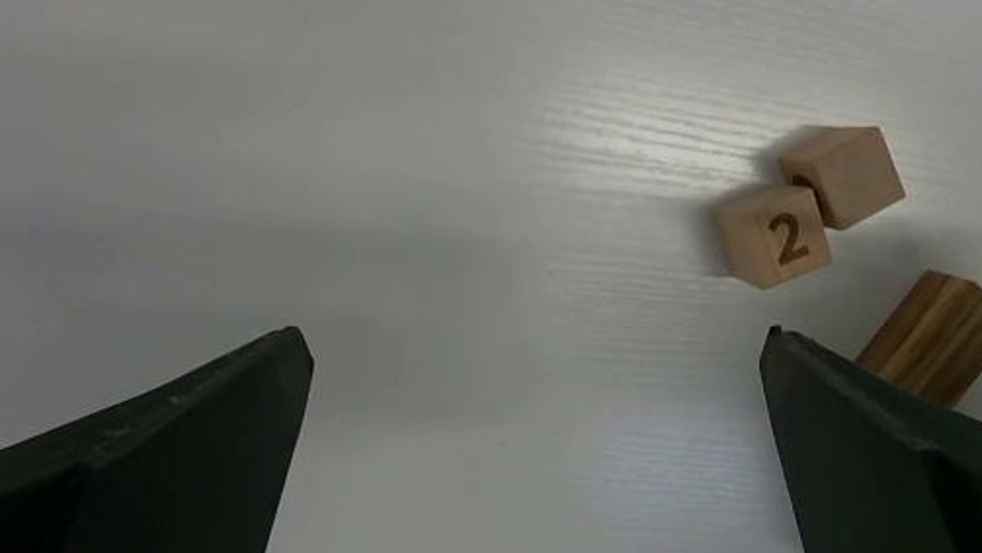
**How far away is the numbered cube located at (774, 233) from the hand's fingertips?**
roughly 0.157m

